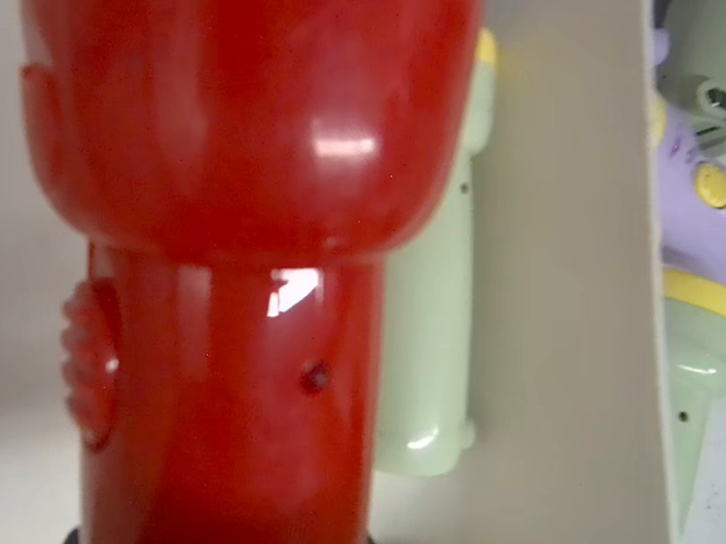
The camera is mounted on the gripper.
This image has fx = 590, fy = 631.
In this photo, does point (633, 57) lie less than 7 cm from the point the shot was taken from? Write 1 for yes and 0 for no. 0
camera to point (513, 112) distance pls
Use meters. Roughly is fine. 0.19 m
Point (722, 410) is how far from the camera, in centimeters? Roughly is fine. 31 cm
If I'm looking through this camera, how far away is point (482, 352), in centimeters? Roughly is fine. 20 cm
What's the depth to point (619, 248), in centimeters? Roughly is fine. 17 cm
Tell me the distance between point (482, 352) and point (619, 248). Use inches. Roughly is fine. 2 in
